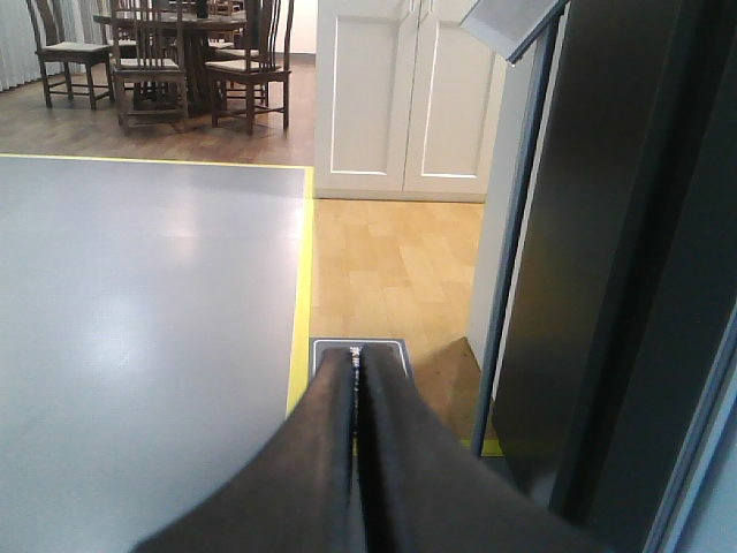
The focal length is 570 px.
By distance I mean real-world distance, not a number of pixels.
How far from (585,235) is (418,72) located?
2163mm

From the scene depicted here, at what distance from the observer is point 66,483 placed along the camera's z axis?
128.7 centimetres

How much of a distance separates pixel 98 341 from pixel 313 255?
95.1 cm

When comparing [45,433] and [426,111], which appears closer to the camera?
[45,433]

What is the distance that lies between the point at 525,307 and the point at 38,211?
243.2 centimetres

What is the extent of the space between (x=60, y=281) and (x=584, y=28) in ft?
6.381

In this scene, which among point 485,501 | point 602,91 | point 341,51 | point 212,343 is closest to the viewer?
point 485,501

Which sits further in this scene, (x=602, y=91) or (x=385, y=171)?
(x=385, y=171)

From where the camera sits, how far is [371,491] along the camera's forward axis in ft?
0.267

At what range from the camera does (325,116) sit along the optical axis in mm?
2962

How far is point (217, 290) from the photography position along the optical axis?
2088 mm

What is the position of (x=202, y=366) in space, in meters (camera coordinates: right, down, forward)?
(-0.447, 0.338, 1.681)

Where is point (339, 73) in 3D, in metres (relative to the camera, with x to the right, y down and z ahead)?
(-0.069, -0.917, 2.877)

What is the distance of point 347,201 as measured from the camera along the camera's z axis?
308.0 centimetres

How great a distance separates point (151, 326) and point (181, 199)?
1.221 metres

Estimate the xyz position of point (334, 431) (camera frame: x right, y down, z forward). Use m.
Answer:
(-0.003, 0.026, 0.082)

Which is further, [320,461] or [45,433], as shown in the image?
[45,433]

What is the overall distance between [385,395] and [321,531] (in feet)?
0.121

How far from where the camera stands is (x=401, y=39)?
9.248ft

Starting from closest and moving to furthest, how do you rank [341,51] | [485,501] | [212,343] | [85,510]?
1. [485,501]
2. [85,510]
3. [212,343]
4. [341,51]

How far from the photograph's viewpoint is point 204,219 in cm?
270.1

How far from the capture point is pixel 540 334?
3.721ft

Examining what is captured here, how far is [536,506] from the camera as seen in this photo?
0.211 feet
